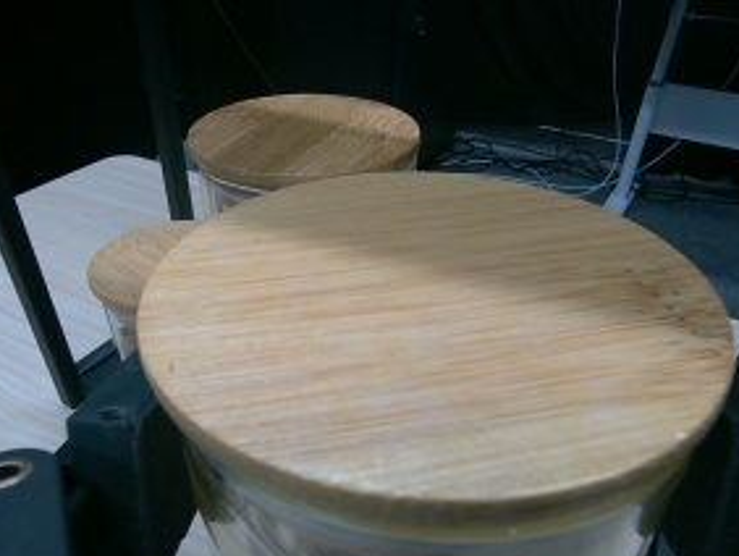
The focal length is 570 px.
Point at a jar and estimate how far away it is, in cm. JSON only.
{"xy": [420, 523], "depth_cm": 5.1}
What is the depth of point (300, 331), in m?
0.068
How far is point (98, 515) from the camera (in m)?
0.069
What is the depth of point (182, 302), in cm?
7.2
